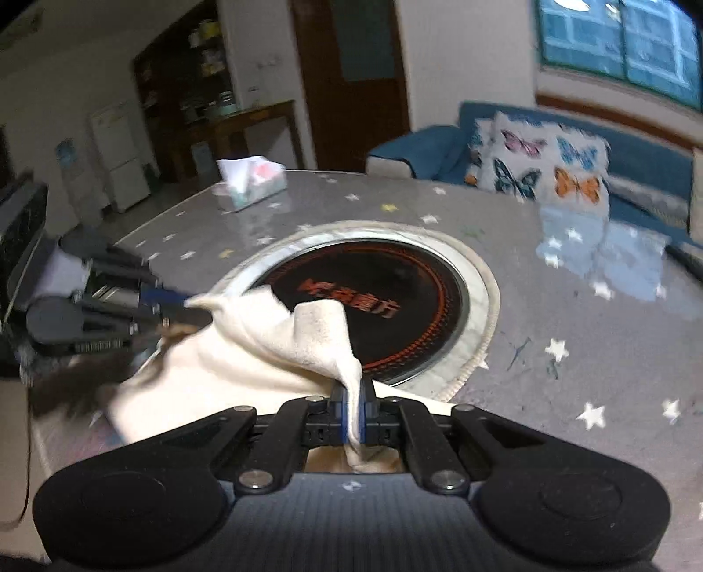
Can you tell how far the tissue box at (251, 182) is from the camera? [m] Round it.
0.6
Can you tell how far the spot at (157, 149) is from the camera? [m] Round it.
3.7
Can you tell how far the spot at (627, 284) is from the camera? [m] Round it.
0.3
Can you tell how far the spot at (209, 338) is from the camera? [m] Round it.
0.2
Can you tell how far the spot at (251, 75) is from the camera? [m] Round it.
2.2
